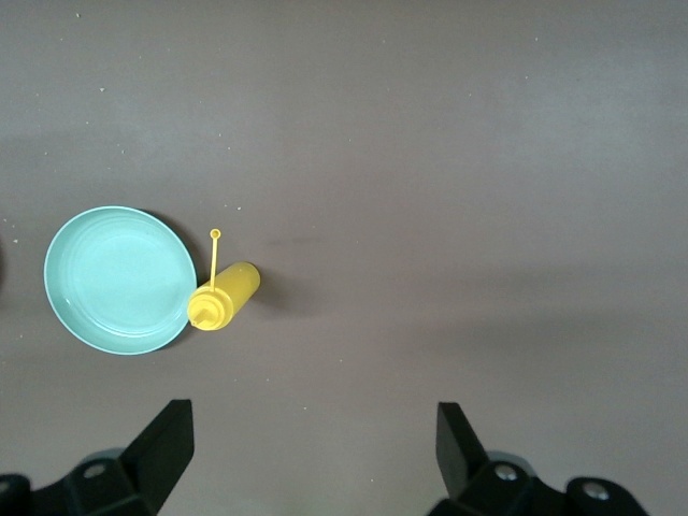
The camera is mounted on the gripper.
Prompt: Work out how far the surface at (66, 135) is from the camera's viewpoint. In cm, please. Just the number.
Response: 52.9

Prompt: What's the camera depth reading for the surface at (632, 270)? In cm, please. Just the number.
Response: 55.5

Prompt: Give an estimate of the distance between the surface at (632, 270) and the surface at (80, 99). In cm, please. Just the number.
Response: 75.5

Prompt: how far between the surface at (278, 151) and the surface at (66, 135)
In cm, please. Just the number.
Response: 27.5

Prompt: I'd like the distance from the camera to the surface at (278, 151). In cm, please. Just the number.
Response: 53.0

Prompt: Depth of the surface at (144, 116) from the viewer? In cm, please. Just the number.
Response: 52.4

